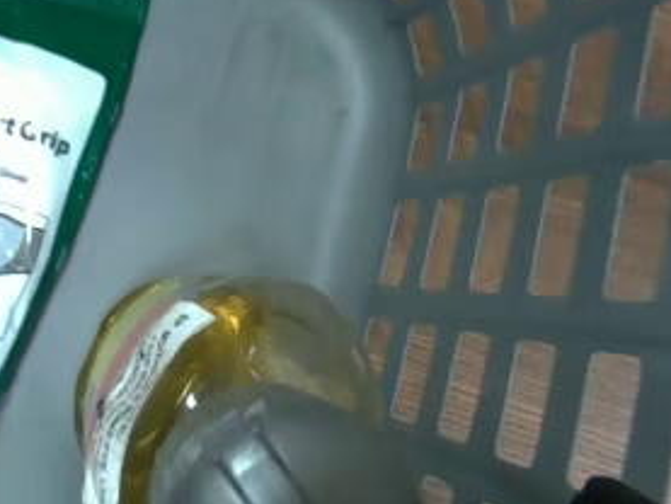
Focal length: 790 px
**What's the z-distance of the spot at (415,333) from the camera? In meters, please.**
approx. 0.226m

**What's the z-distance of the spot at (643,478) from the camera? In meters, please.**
approx. 0.146m

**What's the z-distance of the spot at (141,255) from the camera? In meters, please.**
approx. 0.240m

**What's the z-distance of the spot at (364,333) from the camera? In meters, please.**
approx. 0.251m

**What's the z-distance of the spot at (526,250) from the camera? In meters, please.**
approx. 0.190m

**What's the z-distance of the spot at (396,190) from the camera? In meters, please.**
approx. 0.253m

